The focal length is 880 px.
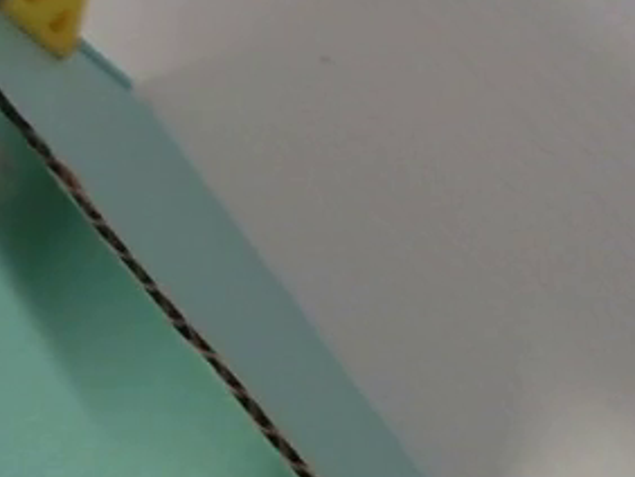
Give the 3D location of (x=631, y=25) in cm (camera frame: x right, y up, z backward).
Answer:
(8.1, 5.5, -22.2)

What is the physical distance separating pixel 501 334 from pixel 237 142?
0.288 ft

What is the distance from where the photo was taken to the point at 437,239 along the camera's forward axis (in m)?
0.221

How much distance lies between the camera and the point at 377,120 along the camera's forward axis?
23.3 centimetres

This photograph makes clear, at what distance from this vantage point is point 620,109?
0.713ft

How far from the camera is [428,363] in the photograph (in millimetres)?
214

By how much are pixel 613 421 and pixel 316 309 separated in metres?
0.077

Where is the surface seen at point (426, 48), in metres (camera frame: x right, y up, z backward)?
(0.030, 0.051, -0.235)

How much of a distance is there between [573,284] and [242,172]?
9.2 centimetres

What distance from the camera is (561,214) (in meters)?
0.215

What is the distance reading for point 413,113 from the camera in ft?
0.758

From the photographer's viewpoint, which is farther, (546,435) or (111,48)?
(111,48)

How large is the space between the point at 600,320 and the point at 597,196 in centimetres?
3.1

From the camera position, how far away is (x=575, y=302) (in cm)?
20.9

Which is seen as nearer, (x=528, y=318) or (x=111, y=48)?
(x=528, y=318)

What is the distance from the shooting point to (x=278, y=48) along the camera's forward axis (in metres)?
0.246
